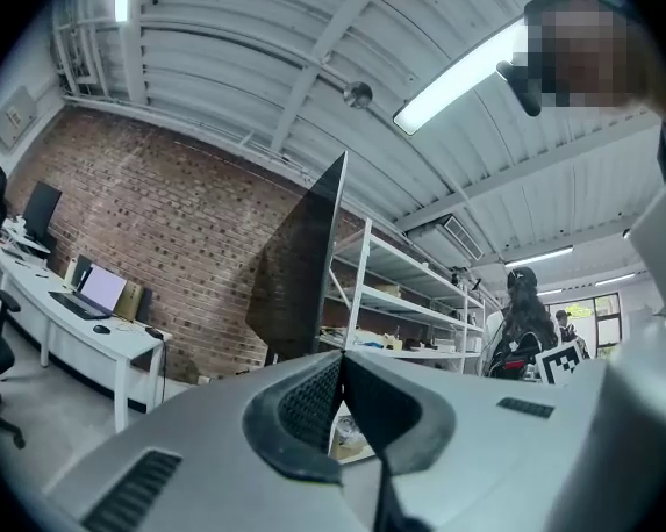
> What distance separates the point at (181, 228) from the screen @ (303, 270)? Round it.
1.4 m
> How far is the point at (403, 329) from where the picture was taken? Round it.
2.2 m
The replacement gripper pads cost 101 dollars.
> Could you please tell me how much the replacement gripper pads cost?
101 dollars
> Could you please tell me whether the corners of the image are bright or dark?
Dark
> How far away does the point at (352, 221) sit from the point where this was shot? Round it.
2.1 m
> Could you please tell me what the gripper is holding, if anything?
The gripper doesn't appear to be holding anything.
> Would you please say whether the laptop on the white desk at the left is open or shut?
Open
